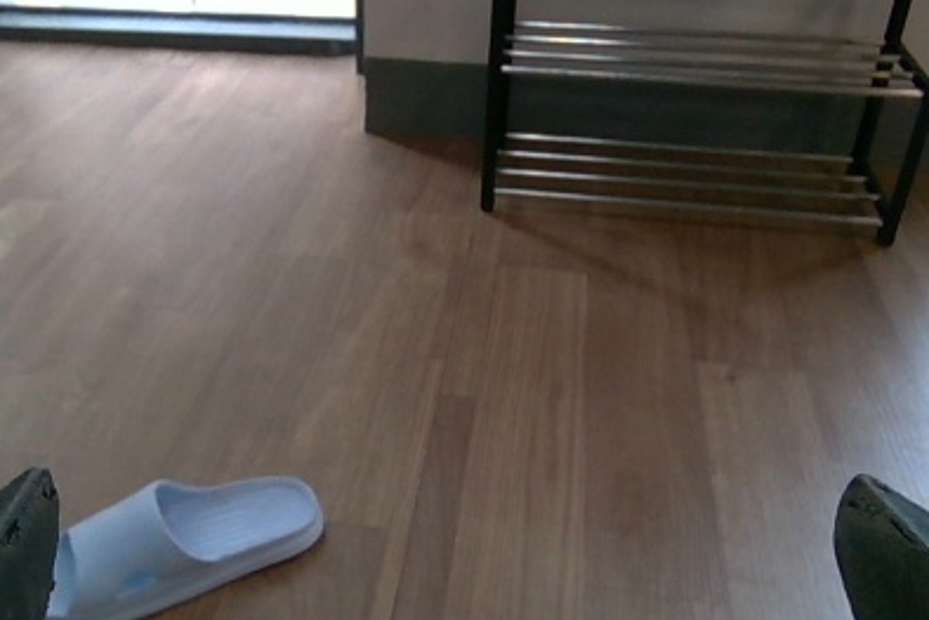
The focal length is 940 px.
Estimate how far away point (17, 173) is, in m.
1.316
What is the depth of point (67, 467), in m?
0.834
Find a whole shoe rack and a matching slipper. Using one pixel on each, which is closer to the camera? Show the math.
Whole shoe rack: at (807, 189), depth ≈ 131.2 cm
Matching slipper: at (163, 548), depth ≈ 71.1 cm
Comparison: 71.1 < 131.2
Answer: matching slipper
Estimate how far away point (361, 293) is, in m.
1.069
